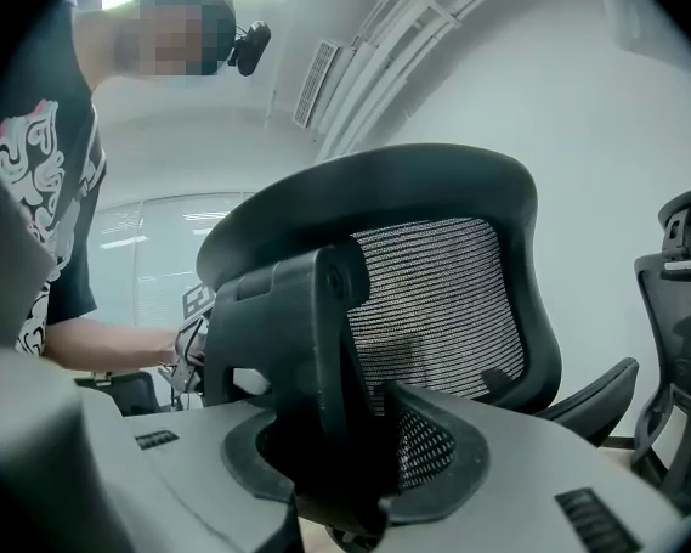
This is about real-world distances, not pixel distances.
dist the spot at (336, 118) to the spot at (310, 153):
0.7 meters
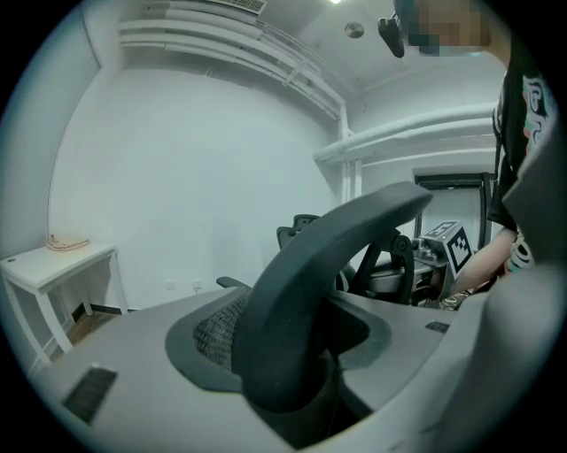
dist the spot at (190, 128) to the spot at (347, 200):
2.0 meters
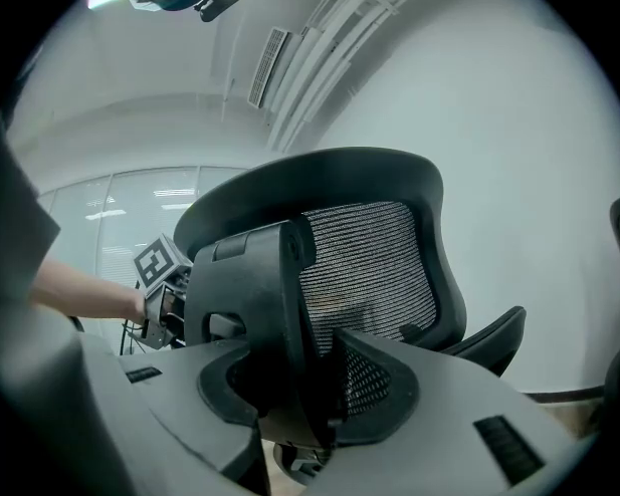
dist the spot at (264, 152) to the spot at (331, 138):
0.9 meters
